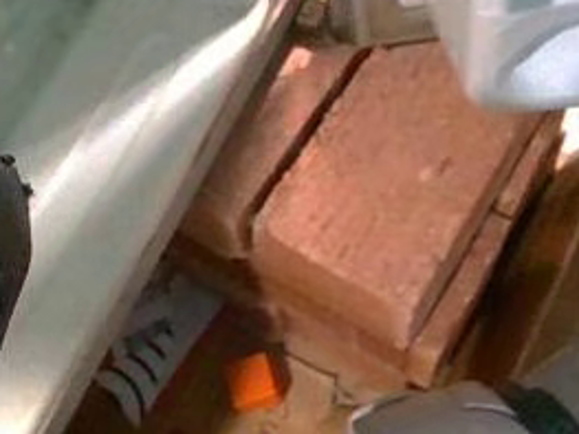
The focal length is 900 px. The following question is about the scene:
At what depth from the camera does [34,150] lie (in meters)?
0.397

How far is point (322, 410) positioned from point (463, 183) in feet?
0.670

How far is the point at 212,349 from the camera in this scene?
23.45 inches

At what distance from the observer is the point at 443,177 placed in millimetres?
433

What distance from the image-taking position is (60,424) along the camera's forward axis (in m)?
0.370

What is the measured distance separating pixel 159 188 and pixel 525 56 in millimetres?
163

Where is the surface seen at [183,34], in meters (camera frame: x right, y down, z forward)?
(-0.052, -0.089, 0.430)

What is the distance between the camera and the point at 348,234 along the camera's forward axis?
42.5 centimetres

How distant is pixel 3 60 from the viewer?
0.411 meters

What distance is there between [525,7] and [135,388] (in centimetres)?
37.5

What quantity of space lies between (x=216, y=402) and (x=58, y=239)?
23.2 centimetres

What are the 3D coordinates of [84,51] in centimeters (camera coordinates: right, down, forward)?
(-10.0, -8.1, 43.0)

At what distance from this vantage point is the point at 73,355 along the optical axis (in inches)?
14.36

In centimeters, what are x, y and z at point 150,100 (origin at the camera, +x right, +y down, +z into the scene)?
(-6.5, -5.4, 41.2)

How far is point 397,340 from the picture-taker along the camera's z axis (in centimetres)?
45.1

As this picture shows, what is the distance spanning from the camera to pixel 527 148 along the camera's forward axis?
0.464m
